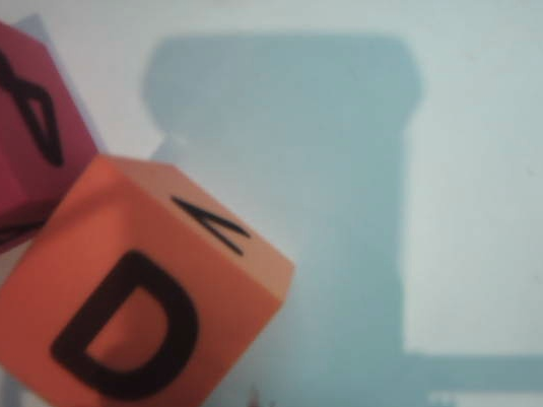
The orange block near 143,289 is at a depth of 10.1 cm.
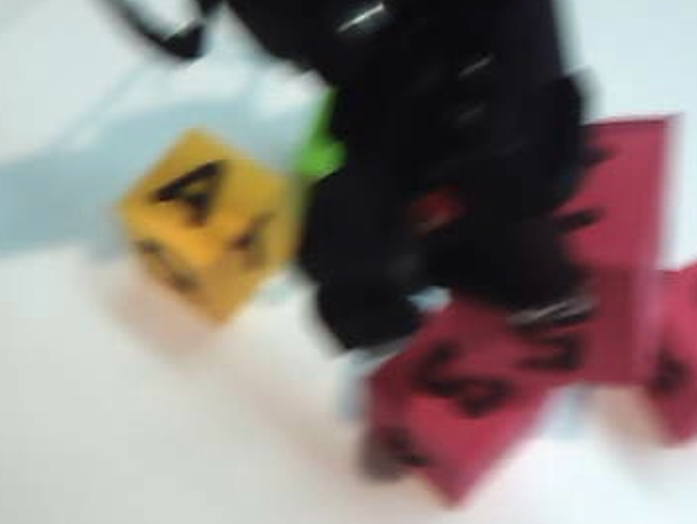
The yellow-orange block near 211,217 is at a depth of 35.0 cm.
